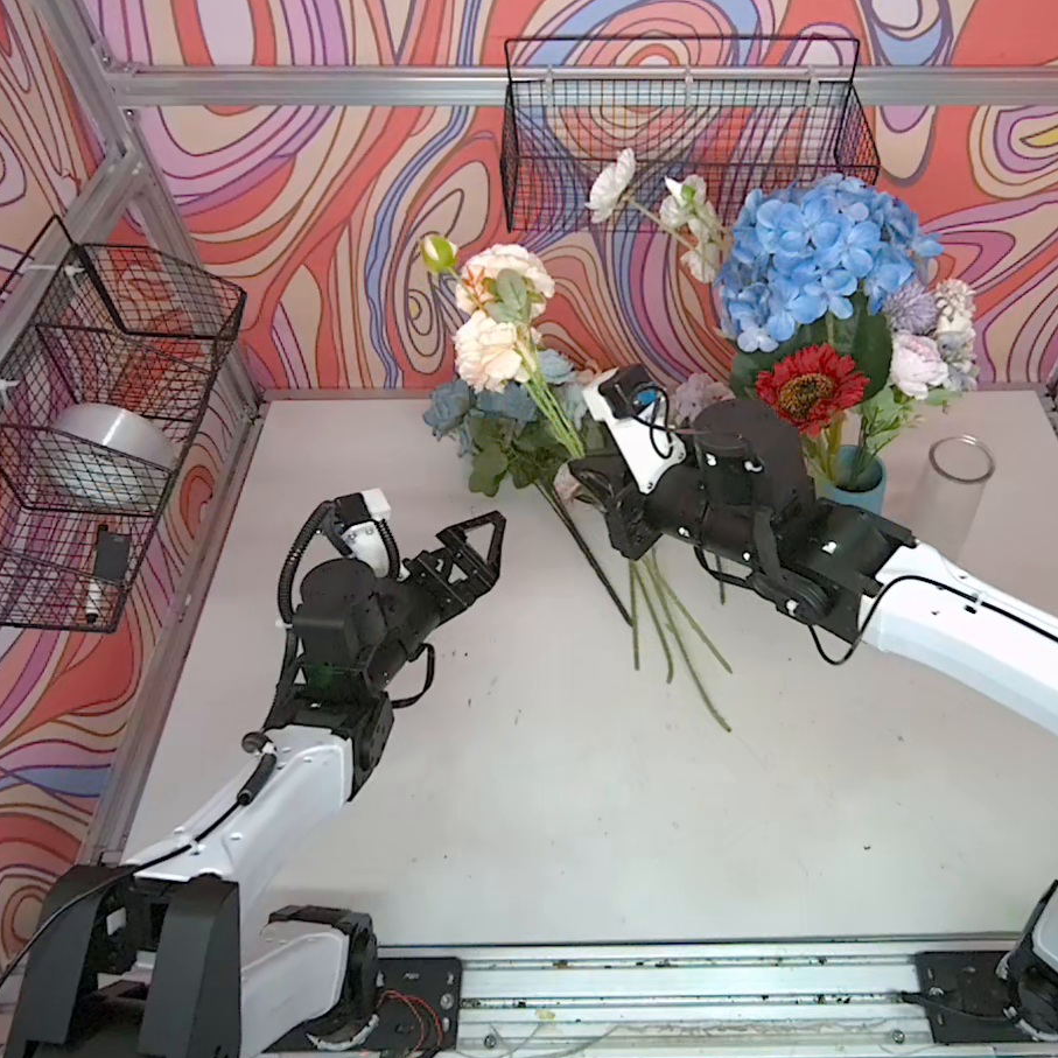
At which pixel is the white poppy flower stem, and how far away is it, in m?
(682, 212), 0.807 m
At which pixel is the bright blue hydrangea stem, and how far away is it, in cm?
(808, 247), 67.3 cm
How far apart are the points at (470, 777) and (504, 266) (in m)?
0.743
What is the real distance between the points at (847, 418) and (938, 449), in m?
0.153
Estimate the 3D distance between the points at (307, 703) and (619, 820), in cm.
35.5
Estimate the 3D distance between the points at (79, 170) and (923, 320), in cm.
88.1
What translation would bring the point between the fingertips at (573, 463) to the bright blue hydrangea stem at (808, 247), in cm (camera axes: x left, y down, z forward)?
-18.9, -16.9, -7.0
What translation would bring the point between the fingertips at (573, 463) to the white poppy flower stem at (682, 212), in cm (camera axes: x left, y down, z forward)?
-10.0, -23.8, 6.4
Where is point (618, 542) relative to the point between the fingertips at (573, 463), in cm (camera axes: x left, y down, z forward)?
-4.0, 6.4, -6.8
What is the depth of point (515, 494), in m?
1.117
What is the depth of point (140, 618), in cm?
100.0
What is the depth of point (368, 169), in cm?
102.1
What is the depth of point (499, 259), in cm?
67.3
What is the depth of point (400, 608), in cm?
73.6
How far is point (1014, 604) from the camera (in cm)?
51.5
